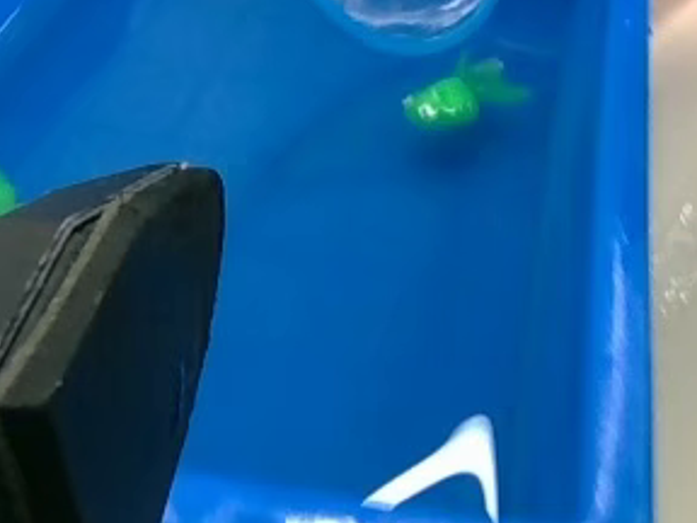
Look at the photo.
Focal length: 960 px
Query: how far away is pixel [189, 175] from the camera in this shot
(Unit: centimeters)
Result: ~9.0 centimeters.
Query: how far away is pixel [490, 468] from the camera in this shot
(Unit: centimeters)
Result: ~21.0 centimeters.
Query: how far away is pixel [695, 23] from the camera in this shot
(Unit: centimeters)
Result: ~36.7 centimeters.
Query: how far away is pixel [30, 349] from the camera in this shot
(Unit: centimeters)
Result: ~6.3 centimeters.
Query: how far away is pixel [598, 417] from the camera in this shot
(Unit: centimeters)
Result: ~15.0 centimeters.
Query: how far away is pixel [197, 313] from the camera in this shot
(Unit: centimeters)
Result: ~9.2 centimeters.
